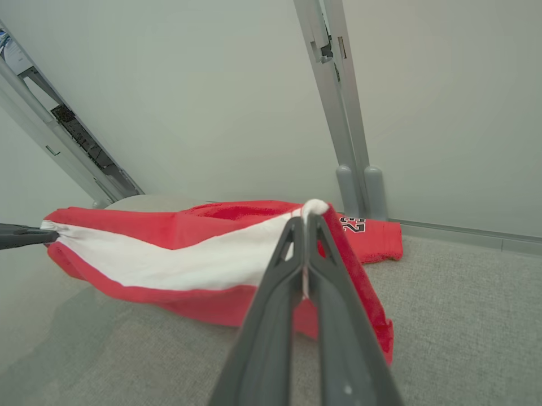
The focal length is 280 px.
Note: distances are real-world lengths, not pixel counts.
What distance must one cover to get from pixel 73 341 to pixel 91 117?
3.102 ft

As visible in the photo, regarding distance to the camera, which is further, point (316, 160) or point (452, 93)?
point (316, 160)

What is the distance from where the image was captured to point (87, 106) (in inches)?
40.04

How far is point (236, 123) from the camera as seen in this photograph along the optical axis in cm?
71.0

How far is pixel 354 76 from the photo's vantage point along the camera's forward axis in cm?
47.5

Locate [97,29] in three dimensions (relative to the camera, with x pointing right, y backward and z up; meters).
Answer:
(-0.430, -0.720, 0.435)

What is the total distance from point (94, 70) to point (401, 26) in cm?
85.7

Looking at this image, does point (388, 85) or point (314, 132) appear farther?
point (314, 132)

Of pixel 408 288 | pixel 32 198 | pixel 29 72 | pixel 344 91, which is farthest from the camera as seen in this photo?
pixel 29 72

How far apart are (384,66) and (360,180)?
0.26m

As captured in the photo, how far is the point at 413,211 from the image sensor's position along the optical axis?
610 mm

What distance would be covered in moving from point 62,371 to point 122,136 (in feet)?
2.94

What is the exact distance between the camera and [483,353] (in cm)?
18.4

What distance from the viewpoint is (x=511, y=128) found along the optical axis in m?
0.39

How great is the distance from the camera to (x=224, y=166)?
2.839ft

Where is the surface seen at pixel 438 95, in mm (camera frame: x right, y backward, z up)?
(267, -419, 171)

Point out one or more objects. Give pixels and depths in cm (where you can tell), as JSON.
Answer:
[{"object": "post", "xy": [352, 186], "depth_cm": 65.1}, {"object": "garment", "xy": [171, 259]}]

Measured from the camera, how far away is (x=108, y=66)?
0.81 m
